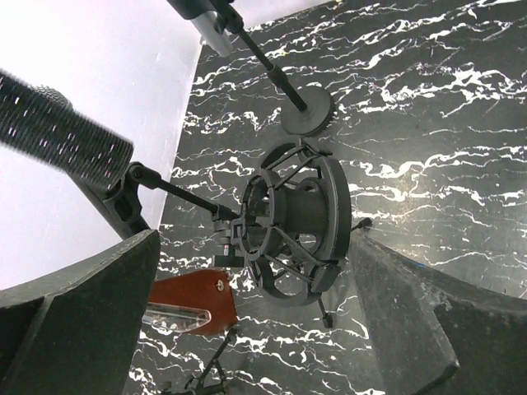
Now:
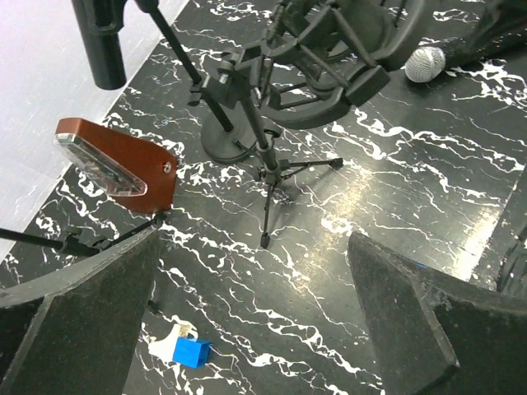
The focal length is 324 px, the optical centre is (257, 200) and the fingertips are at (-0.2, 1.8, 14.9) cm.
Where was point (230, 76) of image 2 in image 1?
[230, 247]
